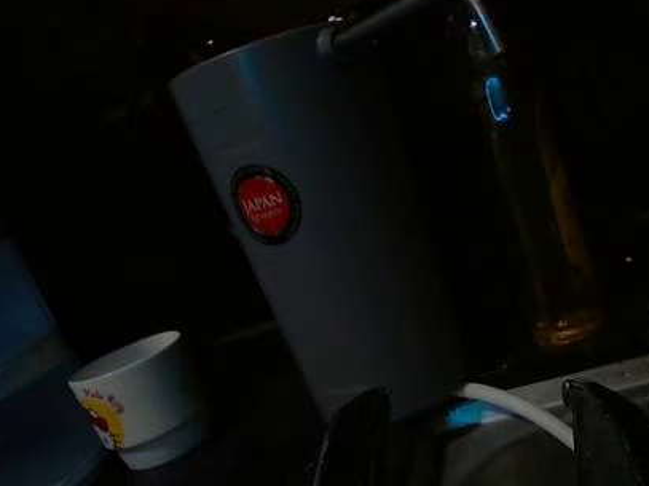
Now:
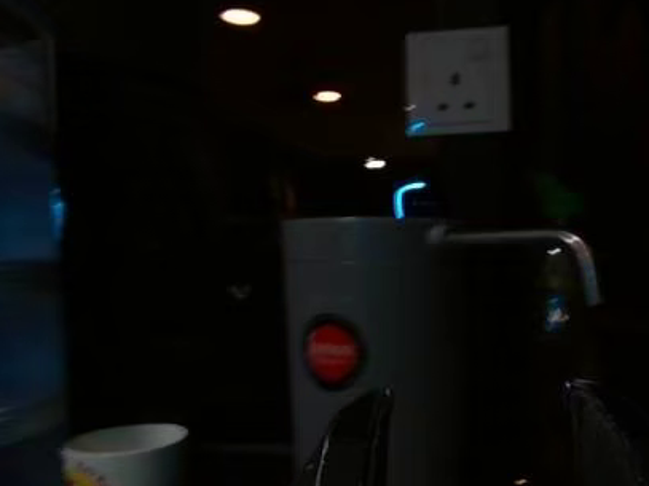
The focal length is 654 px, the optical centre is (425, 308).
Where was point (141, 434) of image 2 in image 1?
[139, 348]
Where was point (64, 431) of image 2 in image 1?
[70, 364]
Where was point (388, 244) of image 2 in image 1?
[278, 68]
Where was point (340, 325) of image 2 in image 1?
[262, 175]
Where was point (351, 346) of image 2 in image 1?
[279, 192]
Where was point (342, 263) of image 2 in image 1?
[238, 107]
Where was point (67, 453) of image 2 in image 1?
[71, 384]
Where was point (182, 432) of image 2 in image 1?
[174, 336]
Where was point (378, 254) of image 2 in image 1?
[273, 84]
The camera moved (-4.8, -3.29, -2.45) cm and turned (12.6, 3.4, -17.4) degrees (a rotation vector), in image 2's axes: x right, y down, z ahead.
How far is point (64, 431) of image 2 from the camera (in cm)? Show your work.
Match in image 1: (70, 364)
Lens distortion: small
With the camera's turn undone = (70, 364) rotated by (-12.6, -3.4, 17.4) degrees = (-15, 392)
Shift in x = -15 − 64 = -79 px
Pixels from centre = -15 − 425 = -440 px
Depth = (focal length × move right − pixels from centre × move ahead) ÷ shift = (654 × (-4.8) − (-440) × (-2.45)) ÷ (-79) = (-3139.2 − 1078) ÷ (-79) = -4217.2 ÷ (-79) = 53.4 cm
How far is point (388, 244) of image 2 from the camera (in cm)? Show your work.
Match in image 1: (278, 68)
Lens distortion: small
With the camera's turn undone = (278, 68) rotated by (-12.6, -3.4, 17.4) degrees = (301, 181)
Shift in x = 301 − 388 = -87 px
Pixels from centre = 301 − 425 = -124 px
Depth = (focal length × move right − pixels from centre × move ahead) ÷ shift = (654 × (-4.8) − (-124) × (-2.45)) ÷ (-87) = (-3139.2 − 303.8) ÷ (-87) = -3443 ÷ (-87) = 39.6 cm
